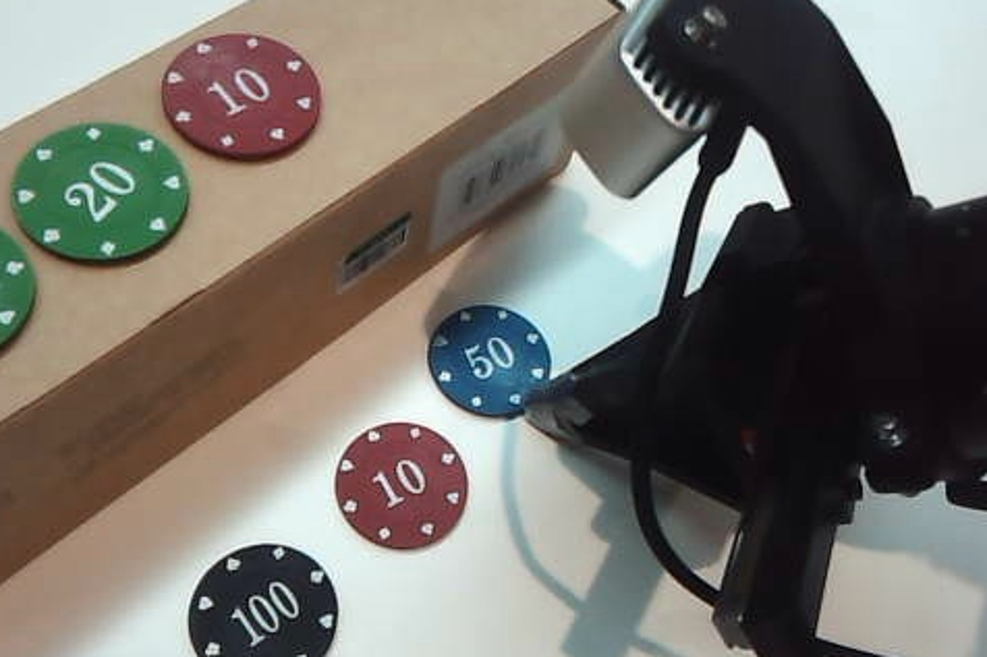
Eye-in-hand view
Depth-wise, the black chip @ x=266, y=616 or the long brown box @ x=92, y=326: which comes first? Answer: the long brown box
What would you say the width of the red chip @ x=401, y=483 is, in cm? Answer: 3.8 centimeters
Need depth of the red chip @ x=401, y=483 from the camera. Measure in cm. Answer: 27.0 centimeters
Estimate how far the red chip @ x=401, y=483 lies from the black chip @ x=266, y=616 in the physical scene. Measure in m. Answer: 0.052 meters
